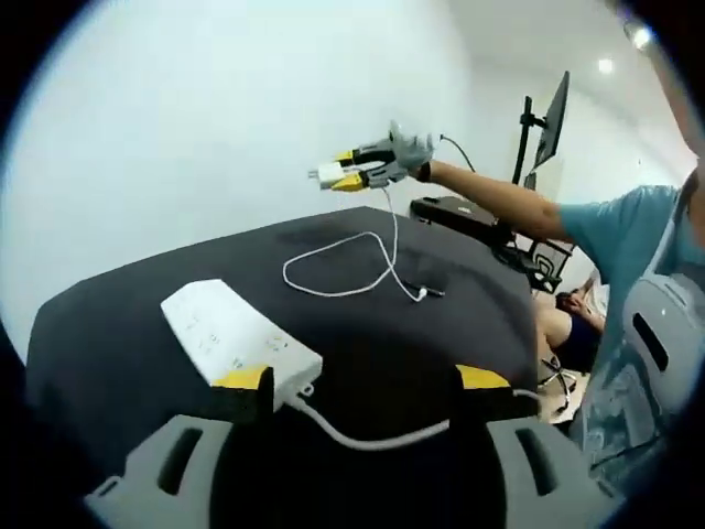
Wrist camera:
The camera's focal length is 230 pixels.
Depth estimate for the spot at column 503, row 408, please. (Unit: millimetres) Maybe 63 mm.
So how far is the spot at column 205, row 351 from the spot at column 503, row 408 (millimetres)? That's roughly 233 mm.
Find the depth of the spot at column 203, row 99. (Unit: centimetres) I'd say 31.3 cm.
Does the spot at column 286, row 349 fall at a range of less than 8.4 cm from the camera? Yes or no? no
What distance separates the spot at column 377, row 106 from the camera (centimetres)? Close to 78.0 cm.
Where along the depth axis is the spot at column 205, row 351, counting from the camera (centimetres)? Somewhere near 17.8 cm.
